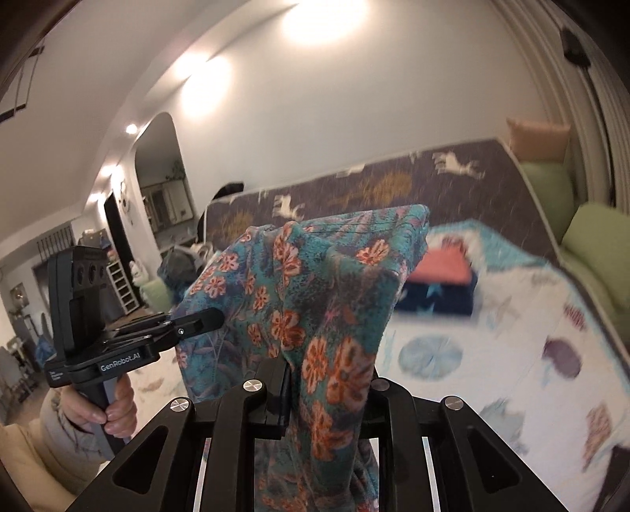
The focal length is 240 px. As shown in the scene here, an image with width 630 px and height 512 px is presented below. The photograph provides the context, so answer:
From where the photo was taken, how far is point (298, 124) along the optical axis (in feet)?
4.33

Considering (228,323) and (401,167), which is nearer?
(228,323)

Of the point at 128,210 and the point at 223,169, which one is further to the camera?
the point at 128,210

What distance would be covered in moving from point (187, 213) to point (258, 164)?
8.681ft

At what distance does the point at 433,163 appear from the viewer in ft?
3.43

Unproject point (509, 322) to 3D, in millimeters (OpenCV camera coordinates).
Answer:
(391, 94, 373)

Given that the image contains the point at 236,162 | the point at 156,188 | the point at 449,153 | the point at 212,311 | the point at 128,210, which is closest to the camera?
the point at 212,311

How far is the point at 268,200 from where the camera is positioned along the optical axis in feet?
4.84

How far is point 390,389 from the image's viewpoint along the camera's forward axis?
7.4cm

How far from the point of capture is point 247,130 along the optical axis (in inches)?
57.23

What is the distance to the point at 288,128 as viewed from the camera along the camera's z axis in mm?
1349

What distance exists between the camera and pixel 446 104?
0.94m

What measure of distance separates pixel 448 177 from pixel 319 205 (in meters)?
0.70

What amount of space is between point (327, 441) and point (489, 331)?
441 mm

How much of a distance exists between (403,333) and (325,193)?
106.3 cm

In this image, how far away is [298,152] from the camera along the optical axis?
1.40 metres

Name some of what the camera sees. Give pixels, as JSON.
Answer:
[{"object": "cloth", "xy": [315, 299]}]

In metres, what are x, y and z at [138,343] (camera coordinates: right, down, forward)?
(-0.118, 0.044, 0.123)
